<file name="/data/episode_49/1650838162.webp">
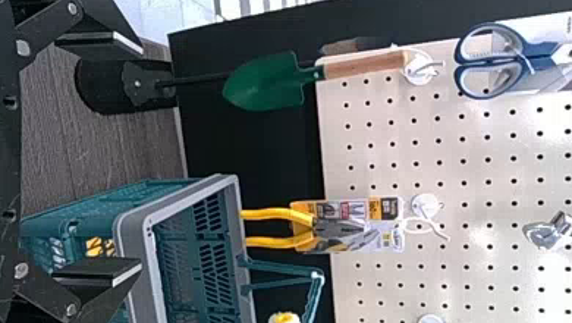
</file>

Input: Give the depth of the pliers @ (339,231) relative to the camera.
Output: It's roughly 390 millimeters from the lens.
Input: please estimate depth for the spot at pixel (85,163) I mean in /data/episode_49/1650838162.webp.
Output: The spot at pixel (85,163) sits about 382 millimeters away.
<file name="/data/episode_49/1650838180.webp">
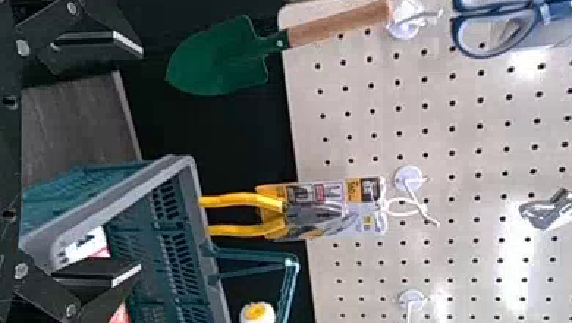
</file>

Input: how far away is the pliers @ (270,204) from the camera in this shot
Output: Maybe 343 millimeters.
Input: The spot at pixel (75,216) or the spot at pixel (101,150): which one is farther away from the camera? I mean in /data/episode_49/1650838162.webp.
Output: The spot at pixel (101,150) is further.
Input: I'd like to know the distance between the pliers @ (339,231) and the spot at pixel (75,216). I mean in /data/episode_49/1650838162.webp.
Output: Approximately 281 millimeters.
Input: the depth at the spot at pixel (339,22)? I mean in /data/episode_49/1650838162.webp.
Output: 467 millimeters from the camera.
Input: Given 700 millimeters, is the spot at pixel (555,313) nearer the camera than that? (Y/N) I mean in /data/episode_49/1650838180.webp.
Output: Y
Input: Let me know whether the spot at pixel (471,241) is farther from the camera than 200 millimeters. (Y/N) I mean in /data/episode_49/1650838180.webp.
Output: Y
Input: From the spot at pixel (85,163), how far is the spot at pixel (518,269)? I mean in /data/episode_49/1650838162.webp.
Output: About 564 millimeters, straight-line.
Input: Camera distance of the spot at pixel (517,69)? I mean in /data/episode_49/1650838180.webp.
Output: 330 millimeters, roughly.
